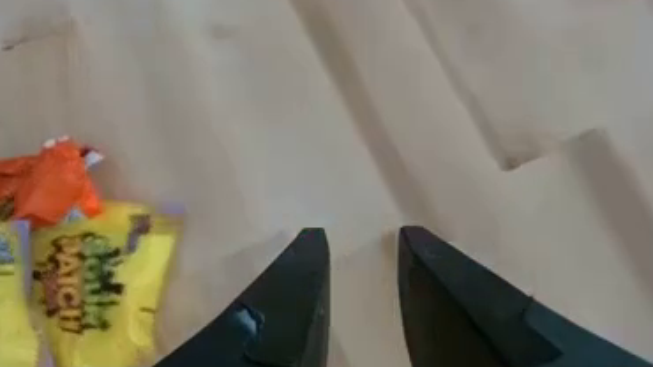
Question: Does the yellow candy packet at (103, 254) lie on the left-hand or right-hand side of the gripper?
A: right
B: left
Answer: B

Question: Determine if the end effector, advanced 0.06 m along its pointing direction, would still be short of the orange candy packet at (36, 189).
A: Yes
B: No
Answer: A

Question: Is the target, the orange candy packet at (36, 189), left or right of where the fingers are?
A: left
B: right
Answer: A

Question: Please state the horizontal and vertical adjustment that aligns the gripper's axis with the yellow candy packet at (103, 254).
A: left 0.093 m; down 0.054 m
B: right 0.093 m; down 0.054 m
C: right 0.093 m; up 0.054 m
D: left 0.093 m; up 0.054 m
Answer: A

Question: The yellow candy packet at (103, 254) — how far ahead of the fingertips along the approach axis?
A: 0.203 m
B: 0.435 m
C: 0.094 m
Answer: C

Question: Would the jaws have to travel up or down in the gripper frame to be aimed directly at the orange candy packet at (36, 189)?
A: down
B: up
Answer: A

